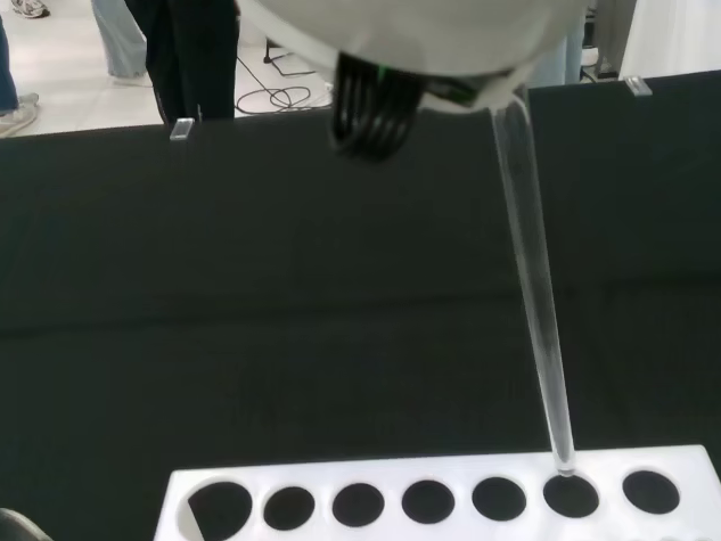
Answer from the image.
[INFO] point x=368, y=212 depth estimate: 61.0 cm
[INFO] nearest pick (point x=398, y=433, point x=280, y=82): point x=398, y=433
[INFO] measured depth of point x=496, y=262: 53.9 cm
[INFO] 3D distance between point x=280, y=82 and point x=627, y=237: 237.3 cm
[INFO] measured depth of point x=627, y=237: 54.9 cm
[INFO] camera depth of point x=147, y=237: 60.9 cm
